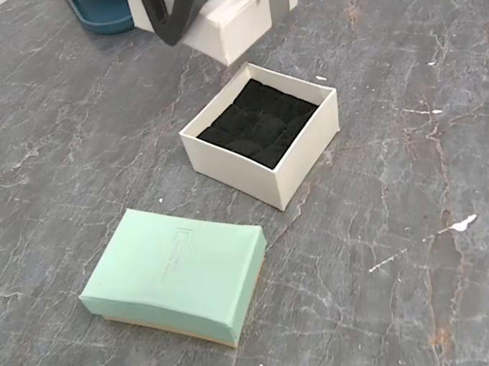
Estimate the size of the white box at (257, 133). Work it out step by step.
Actual size ≈ 7.7 cm
Edge pixels: (224, 182), (295, 78)
Apparent size = √((295 − 224)² + (182 − 78)²) = 126 px
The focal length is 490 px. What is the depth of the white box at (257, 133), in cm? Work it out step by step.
Depth = focal length × actual size ÷ apparent size = 490 × 7.7 ÷ 126 = 29.9 cm
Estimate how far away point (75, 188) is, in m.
0.33
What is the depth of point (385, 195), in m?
0.29
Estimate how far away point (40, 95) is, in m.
0.40
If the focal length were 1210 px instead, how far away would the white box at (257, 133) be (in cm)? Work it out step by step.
Depth = focal length × actual size ÷ apparent size = 1210 × 7.7 ÷ 126 = 73.9 cm
